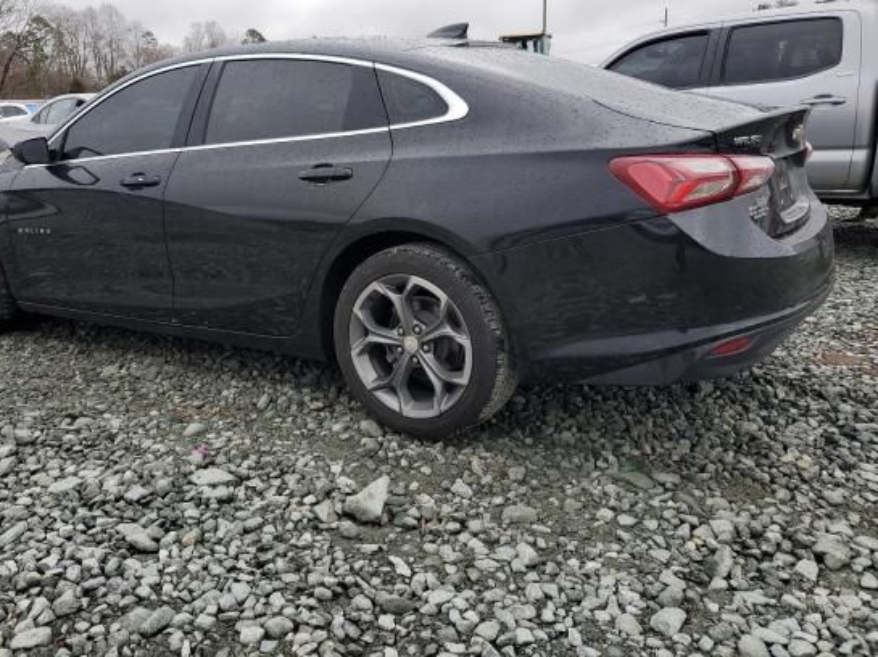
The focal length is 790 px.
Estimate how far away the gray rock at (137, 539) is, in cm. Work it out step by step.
Opposite edges: (118, 525), (158, 549)
True span ≈ 14.2 cm
Span in pixels = √((158 − 118)² + (549 − 525)²) = 47 px
Depth = focal length × true span ÷ span in pixels = 790 × 14.2 ÷ 47 = 238.7 cm
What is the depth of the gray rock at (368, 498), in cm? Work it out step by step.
Opposite edges: (343, 511), (390, 480)
True span ≈ 18.3 cm
Span in pixels = √((390 − 343)² + (511 − 480)²) = 56 px
Depth = focal length × true span ÷ span in pixels = 790 × 18.3 ÷ 56 = 258.2 cm
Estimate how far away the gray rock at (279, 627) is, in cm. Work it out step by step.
Opposite edges: (264, 627), (294, 627)
True span ≈ 7.8 cm
Span in pixels = 294 − 264 = 30 px
Depth = focal length × true span ÷ span in pixels = 790 × 7.8 ÷ 30 = 205.4 cm
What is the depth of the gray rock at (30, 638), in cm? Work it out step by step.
Opposite edges: (9, 643), (52, 633)
True span ≈ 11.0 cm
Span in pixels = √((52 − 9)² + (643 − 633)²) = 44 px
Depth = focal length × true span ÷ span in pixels = 790 × 11.0 ÷ 44 = 197.5 cm
